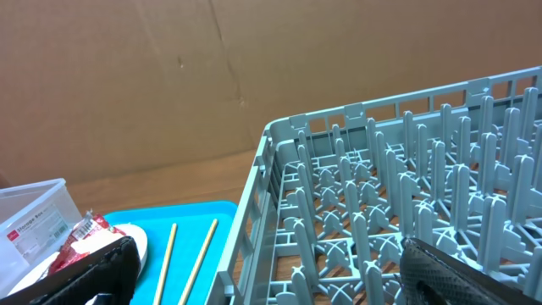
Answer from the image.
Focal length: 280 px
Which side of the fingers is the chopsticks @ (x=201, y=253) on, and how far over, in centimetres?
Close to 9.0 centimetres left.
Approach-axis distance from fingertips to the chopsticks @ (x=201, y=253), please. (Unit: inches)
8.0 inches.
